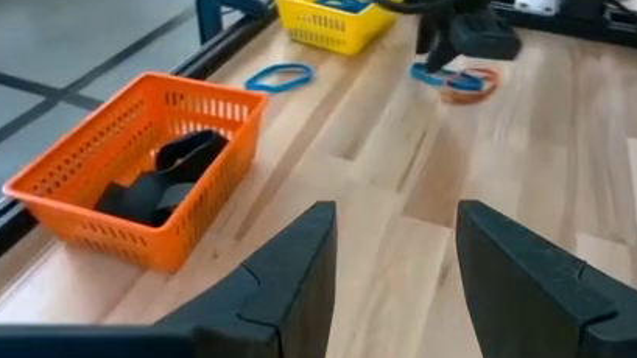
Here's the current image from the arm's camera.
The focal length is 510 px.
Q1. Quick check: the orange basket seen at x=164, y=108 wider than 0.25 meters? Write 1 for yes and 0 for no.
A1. 0

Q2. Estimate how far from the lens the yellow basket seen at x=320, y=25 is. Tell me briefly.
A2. Roughly 0.554 meters from the viewpoint.

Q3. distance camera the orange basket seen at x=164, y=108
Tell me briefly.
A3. Roughly 0.421 meters.

